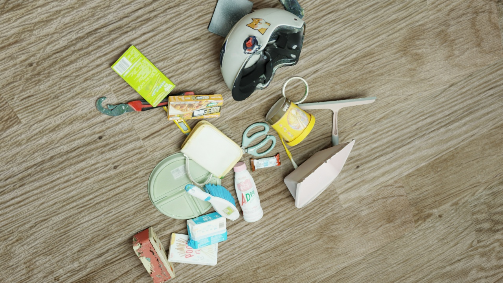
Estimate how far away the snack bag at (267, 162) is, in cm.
117.3
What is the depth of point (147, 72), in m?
0.975
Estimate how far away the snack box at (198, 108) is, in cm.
103.6
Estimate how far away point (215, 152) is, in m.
1.054
